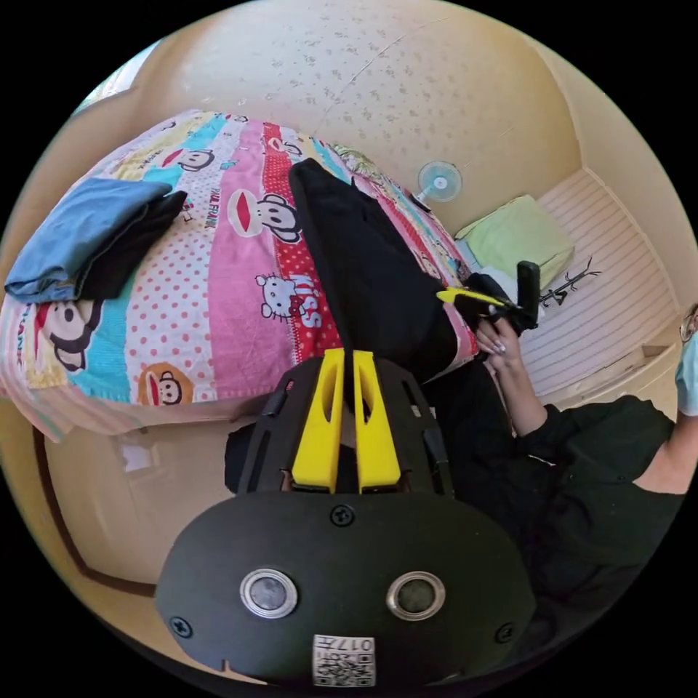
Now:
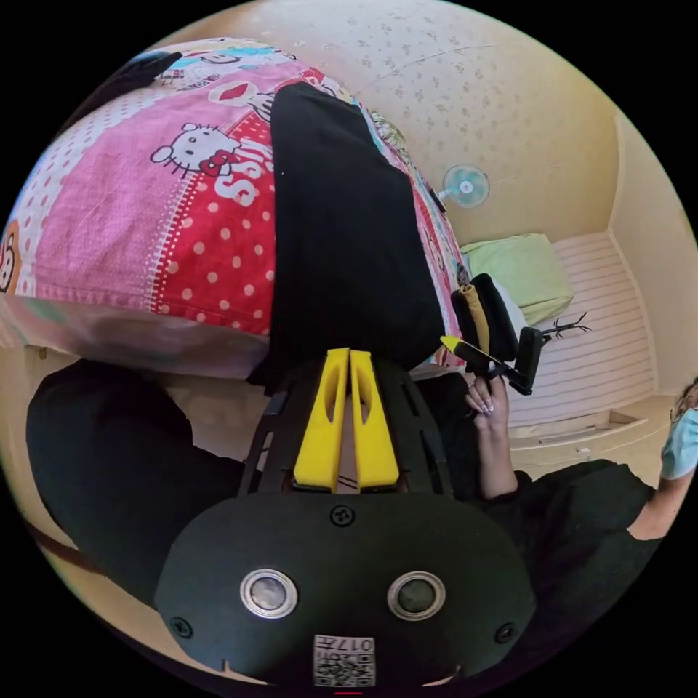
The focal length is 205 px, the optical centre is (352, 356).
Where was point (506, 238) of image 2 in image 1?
[494, 211]
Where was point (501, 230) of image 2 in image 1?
[487, 205]
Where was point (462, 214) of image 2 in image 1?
[446, 207]
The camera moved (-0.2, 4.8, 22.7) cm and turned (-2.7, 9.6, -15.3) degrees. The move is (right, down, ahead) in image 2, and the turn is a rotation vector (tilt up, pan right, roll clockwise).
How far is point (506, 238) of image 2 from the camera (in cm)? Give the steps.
Same point in image 1: (494, 211)
Lens distortion: too large to triangulate
Estimated depth ≈ 221.4 cm
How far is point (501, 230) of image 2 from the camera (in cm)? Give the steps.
Same point in image 1: (487, 205)
Lens distortion: too large to triangulate
Estimated depth ≈ 209.5 cm
